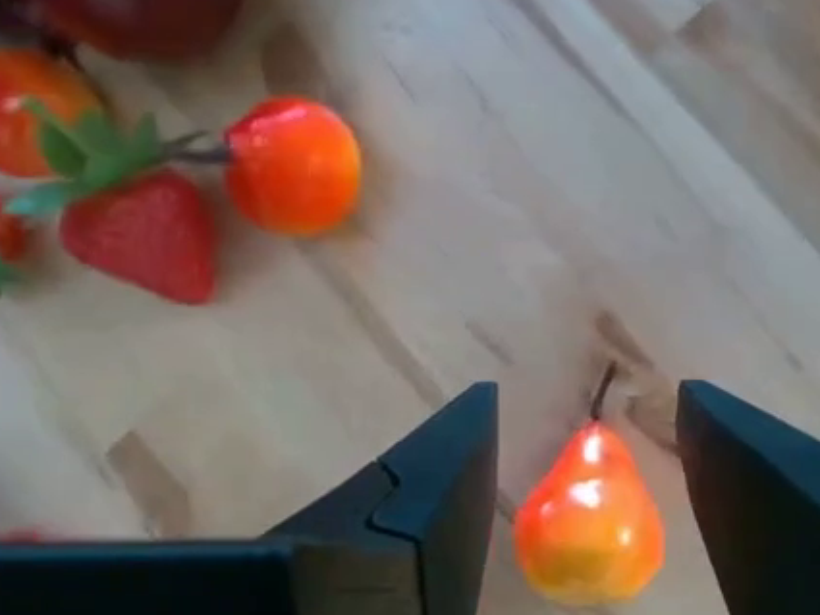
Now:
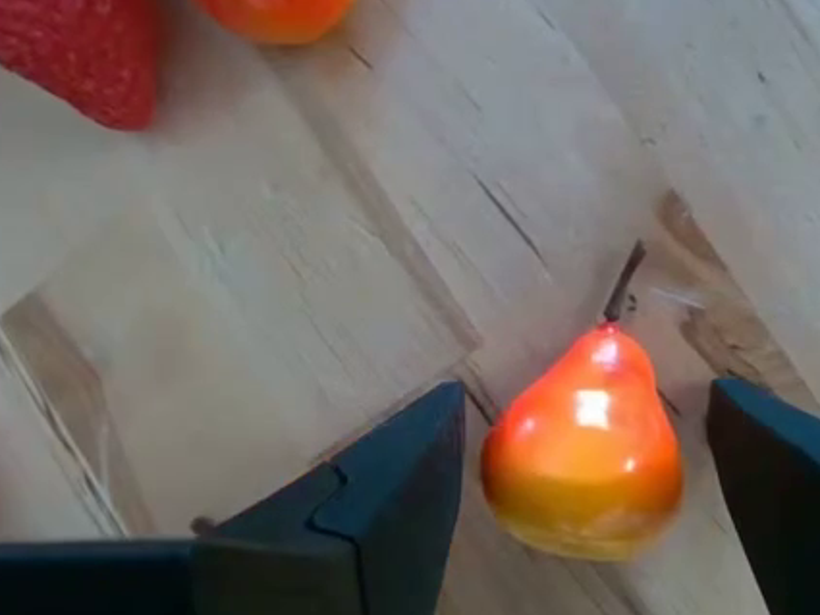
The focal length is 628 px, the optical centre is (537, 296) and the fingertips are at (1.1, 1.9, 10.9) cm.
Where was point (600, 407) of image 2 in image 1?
[597, 488]
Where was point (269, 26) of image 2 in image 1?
[299, 228]
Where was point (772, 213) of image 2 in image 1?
[681, 320]
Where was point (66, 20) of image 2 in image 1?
[154, 244]
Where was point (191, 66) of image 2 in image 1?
[238, 253]
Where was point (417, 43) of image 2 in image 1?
[408, 223]
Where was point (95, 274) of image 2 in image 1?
[177, 415]
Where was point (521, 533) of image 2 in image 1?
[547, 591]
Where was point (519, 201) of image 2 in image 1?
[497, 331]
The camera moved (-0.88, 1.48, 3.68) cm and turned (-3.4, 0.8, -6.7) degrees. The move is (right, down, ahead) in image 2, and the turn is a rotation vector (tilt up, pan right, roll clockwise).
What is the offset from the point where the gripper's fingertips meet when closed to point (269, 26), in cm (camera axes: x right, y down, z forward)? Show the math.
In image 1: (299, 228)
Lens distortion: small
Without the rotation = (299, 228) rotated by (3.4, -0.8, 6.7) degrees = (299, 161)
Parallax in y = 161 − 26 = 135 px
Pixels from centre = 161 − 296 = -135 px
Depth = (focal length × move down − pixels from centre × move ahead) / parallax = (628 × 1.48 − (-135) × 3.68) / 135 = (929.44 − (-496.8)) / 135 = 1426.24 / 135 = 10.6 cm
Right of the camera = (x − centre x) × depth / focal length = (269 − 537) × 10.6 / 628 = -4.5 cm
Down from the camera = (y − centre y) × depth / focal length = (26 − 296) × 10.6 / 628 = -4.6 cm
Offset = (right, down, depth) − fingertips = (-4.5, -4.6, 10.6) − (1.1, 1.9, 10.9) = (-5.6, -6.5, -0.3) cm
Would the fingertips close on that exact spot? no
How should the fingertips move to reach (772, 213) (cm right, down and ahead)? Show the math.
In image 1: (681, 320)
Lens distortion: small
Without the rotation = (681, 320) rotated by (3.4, -0.8, 6.7) degrees = (670, 299)
Parallax in x = 670 − 772 = -102 px
Pixels from centre = 670 − 537 = 133 px
Depth = (focal length × move right − pixels from centre × move ahead) / parallax = (628 × (-0.88) − 133 × 3.68) / (-102) = (-552.64 − 489.44) / (-102) = -1042.08 / (-102) = 10.2 cm
Right of the camera = (x − centre x) × depth / focal length = (772 − 537) × 10.2 / 628 = 3.8 cm
Down from the camera = (y − centre y) × depth / focal length = (213 − 296) × 10.2 / 628 = -1.3 cm
Offset = (right, down, depth) − fingertips = (3.8, -1.3, 10.2) − (1.1, 1.9, 10.9) = (2.7, -3.2, -0.7) cm
Would the fingertips close on that exact spot? no
